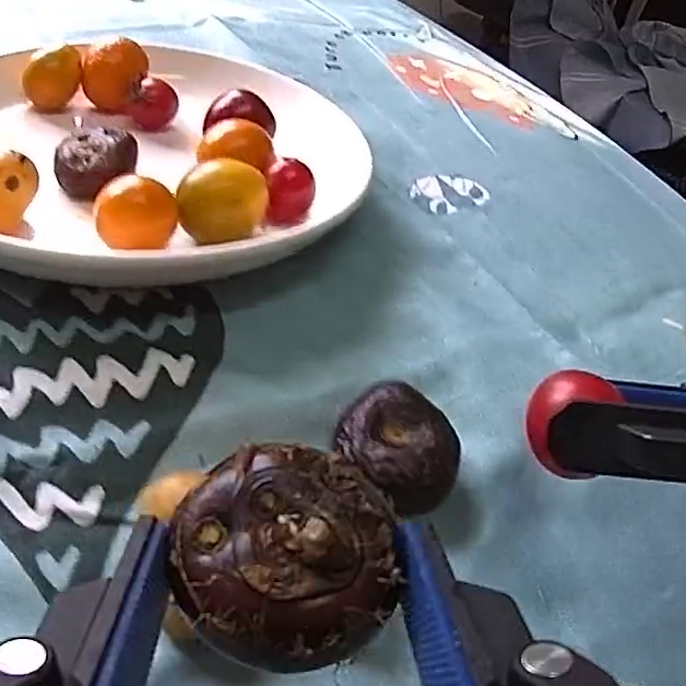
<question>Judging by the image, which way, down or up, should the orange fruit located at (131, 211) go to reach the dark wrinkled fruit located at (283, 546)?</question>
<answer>down</answer>
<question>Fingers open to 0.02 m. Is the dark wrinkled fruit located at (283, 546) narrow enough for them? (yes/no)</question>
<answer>no</answer>
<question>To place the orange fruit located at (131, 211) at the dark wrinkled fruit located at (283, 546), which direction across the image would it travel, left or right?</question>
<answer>right</answer>
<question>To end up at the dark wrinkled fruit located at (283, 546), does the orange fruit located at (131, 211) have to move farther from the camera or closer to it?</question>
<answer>closer</answer>
